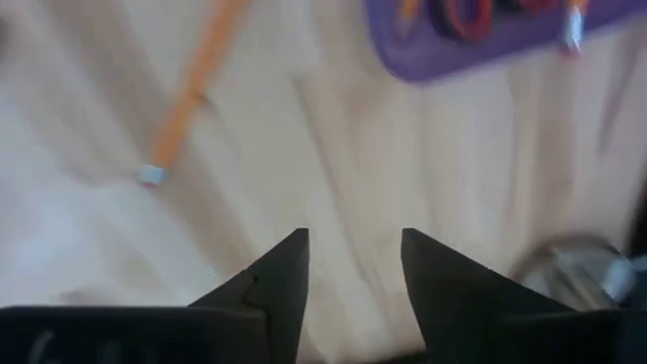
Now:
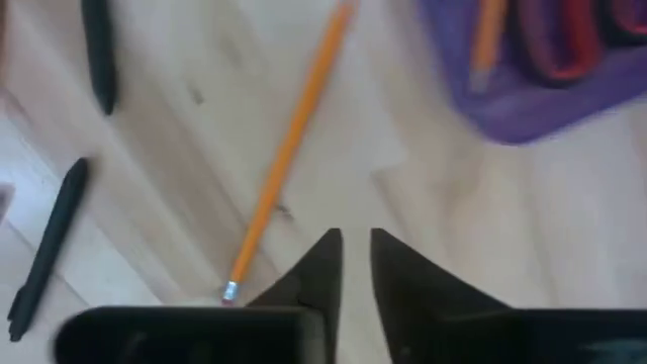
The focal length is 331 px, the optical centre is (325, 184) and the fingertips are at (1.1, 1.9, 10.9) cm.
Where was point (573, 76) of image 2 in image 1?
[474, 32]
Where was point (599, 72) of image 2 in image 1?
[492, 33]
